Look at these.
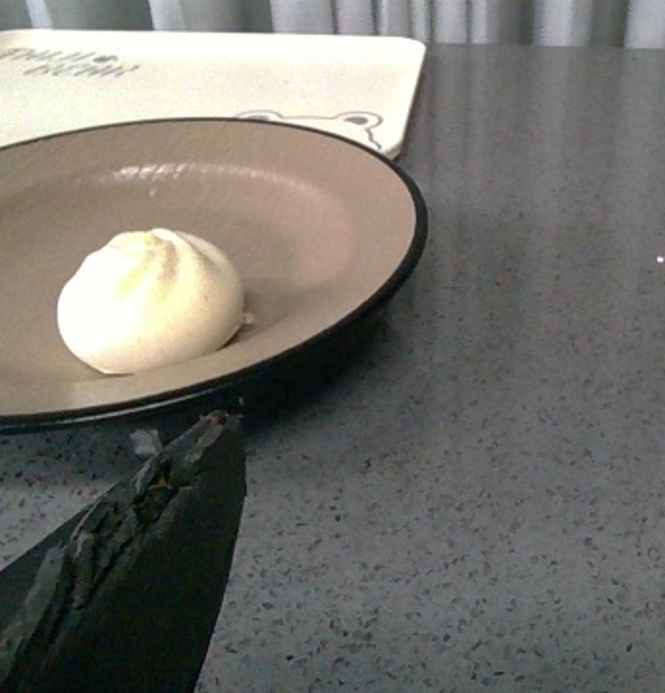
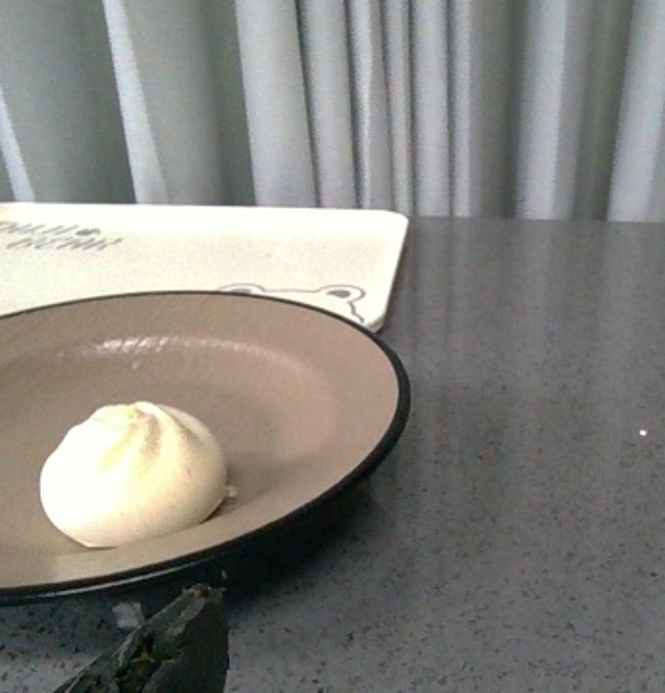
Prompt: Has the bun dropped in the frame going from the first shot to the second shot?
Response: yes

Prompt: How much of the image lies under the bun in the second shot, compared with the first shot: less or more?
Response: less

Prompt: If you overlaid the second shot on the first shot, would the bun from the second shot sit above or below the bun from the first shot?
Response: below

